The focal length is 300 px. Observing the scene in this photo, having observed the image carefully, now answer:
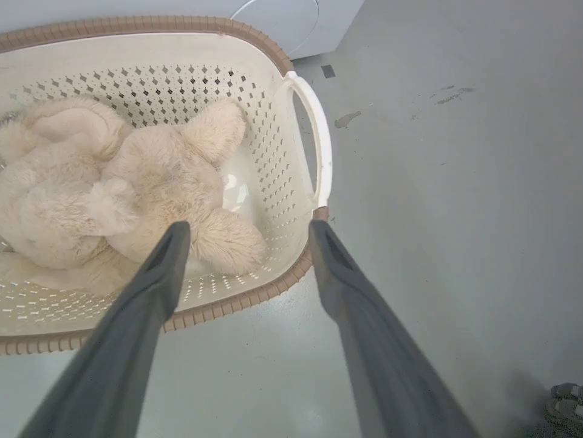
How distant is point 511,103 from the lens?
50.5 centimetres

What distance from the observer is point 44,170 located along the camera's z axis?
0.740 feet

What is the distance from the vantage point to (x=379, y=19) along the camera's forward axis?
1.568ft

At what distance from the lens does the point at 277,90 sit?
0.872 ft

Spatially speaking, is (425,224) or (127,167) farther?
(425,224)

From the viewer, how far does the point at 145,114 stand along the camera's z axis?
1.077 feet

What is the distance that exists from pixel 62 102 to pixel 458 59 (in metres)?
0.57

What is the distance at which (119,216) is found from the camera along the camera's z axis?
201mm

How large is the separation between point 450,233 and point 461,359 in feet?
0.53

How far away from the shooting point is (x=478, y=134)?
478mm

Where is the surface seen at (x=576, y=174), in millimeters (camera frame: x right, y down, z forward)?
(455, -71, 502)

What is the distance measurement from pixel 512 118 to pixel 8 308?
26.82 inches

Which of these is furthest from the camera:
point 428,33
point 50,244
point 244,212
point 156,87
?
point 428,33

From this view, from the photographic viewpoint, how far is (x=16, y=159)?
0.24 metres

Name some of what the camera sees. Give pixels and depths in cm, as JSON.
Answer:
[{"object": "plush laundry", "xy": [116, 188], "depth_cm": 20.0}, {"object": "basket", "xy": [103, 28], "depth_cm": 22.8}, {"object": "grey floor", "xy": [480, 183], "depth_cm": 46.0}]

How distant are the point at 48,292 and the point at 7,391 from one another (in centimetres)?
15.3

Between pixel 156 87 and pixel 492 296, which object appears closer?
pixel 156 87

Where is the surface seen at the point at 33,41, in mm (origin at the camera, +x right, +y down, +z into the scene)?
(-212, -147, 212)
